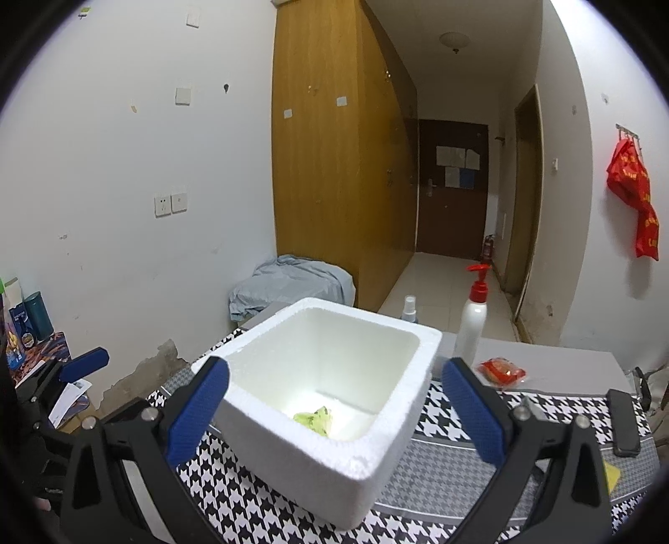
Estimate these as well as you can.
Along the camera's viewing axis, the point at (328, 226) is 1.51 m out.
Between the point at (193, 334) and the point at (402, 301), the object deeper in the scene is the point at (402, 301).
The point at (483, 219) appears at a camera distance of 3.20 m.
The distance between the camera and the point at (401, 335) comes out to 0.25 m.
